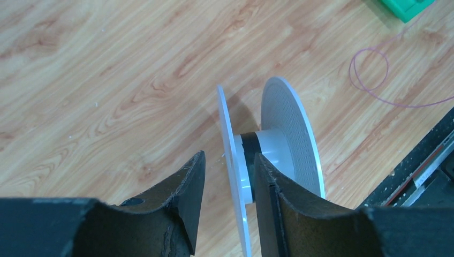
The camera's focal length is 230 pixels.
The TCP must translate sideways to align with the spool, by 5.6 centimeters to the right.
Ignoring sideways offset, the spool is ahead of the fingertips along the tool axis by 6.1 centimeters.
